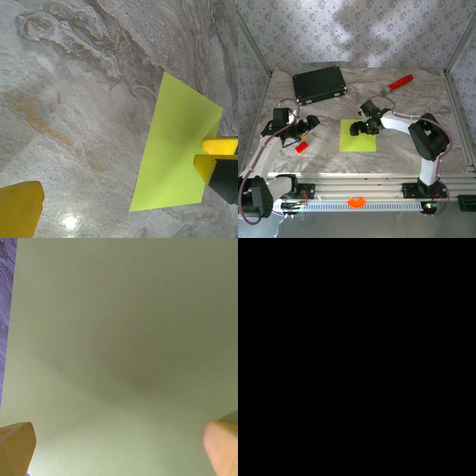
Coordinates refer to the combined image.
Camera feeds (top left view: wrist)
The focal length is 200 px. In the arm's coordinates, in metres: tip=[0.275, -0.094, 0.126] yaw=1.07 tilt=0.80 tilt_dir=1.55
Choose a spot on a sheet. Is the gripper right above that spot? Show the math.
Sheet: pixel (178, 148)
Where the gripper would land: (54, 146)
Offset right in the picture ~ 0.188 m
Offset up in the picture ~ -0.035 m
Picture right, in the arm's axes = (cos(yaw), sin(yaw)) = (cos(1.07), sin(1.07)) = (0.480, 0.877)
Picture up, in the arm's axes = (-sin(yaw), cos(yaw)) = (-0.877, 0.480)
Move = offset right * picture right + offset up * picture up = 0.188 * (0.480, 0.877) + (-0.035) * (-0.877, 0.480) = (0.121, 0.148) m
Target = tip + move = (0.275, -0.094) + (0.121, 0.148) = (0.396, 0.054) m
Length of the move = sqrt(0.121**2 + 0.148**2) = 0.191 m
Lined up (within 0.02 m)? 0.191 >= 0.02, so no
